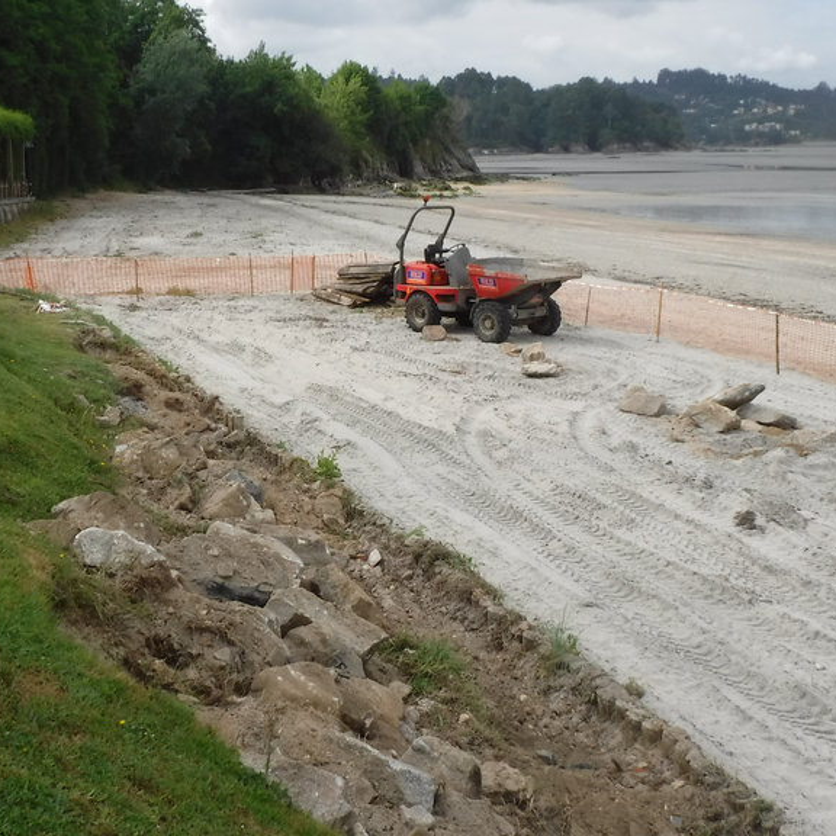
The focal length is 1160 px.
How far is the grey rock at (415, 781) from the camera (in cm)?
612.9
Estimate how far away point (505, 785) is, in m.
6.879
